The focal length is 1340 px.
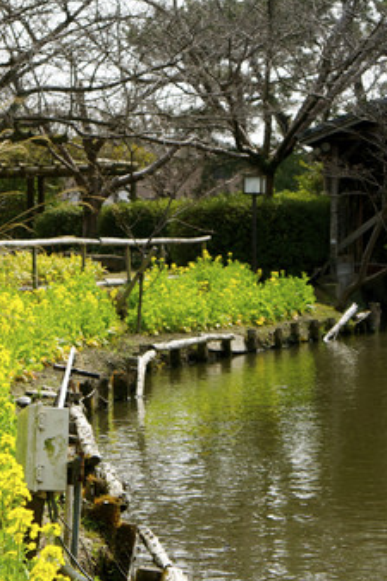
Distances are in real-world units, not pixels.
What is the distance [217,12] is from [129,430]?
13003mm

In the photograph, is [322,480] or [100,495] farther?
[322,480]

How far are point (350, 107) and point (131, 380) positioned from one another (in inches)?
422

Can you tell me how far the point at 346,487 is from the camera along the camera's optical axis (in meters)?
8.98

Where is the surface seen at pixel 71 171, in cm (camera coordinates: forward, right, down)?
(1950, -178, -175)

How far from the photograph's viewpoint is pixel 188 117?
17.0 metres

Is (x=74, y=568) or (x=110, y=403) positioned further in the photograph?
(x=110, y=403)

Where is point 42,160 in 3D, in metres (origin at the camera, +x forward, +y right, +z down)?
(24.35, -2.76, -2.37)

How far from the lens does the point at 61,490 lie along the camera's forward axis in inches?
206

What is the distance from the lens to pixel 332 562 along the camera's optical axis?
7139 millimetres

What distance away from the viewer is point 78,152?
92.1ft

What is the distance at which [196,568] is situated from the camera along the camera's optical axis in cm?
696

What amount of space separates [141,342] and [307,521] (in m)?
6.46

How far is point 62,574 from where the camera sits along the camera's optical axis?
495 cm

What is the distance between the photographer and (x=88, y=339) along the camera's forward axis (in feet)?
42.0

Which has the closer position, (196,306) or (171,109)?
(196,306)

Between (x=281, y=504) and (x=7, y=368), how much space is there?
1923 millimetres

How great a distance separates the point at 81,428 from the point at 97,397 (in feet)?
12.1

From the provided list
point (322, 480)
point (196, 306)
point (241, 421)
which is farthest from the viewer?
point (196, 306)

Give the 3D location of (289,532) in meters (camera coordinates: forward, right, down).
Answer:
(7.80, 0.55, 1.39)

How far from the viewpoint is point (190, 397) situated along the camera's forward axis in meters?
12.7

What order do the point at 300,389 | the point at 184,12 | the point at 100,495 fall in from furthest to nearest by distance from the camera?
the point at 184,12, the point at 300,389, the point at 100,495

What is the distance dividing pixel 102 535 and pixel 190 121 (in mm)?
10568
